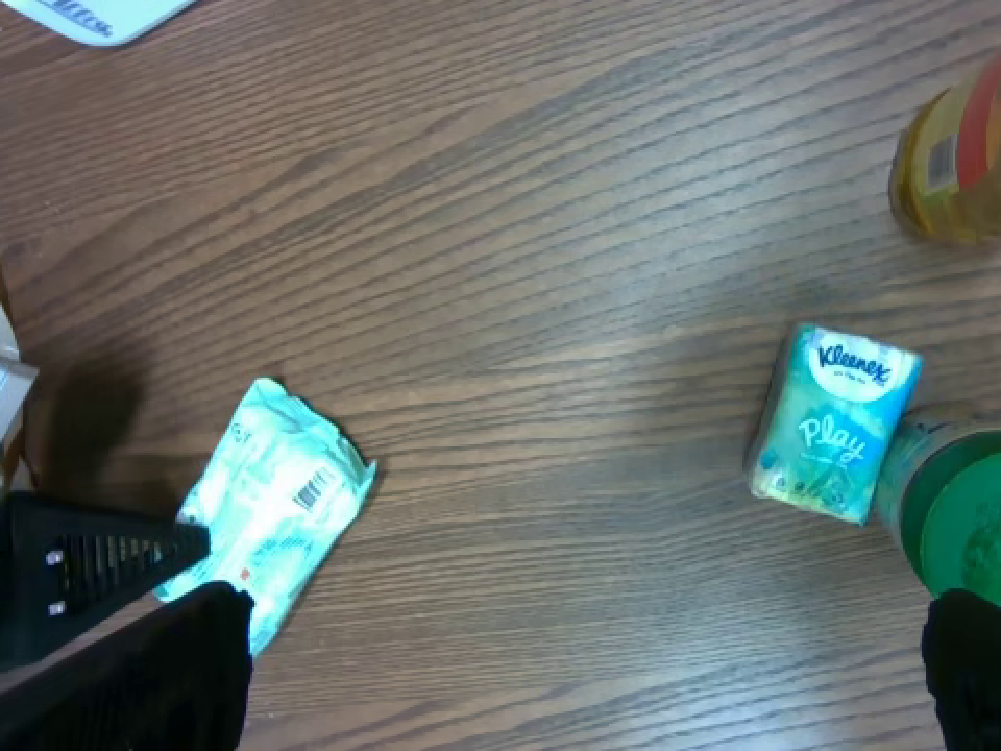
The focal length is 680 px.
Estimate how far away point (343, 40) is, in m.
0.32
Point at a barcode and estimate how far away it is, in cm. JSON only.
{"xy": [939, 174], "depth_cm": 22.9}
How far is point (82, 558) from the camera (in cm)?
29.7
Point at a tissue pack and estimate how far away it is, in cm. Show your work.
Position in the image: (843, 382)
Endpoints: (801, 508), (859, 336)
Apparent size = sqrt((859 - 801)^2 + (508 - 336)^2) = 182 px
Physical size: about 7.4 cm
Depth = focal length * physical size / apparent size = 680 * 7.4 / 182 = 27.6 cm
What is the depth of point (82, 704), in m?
0.07
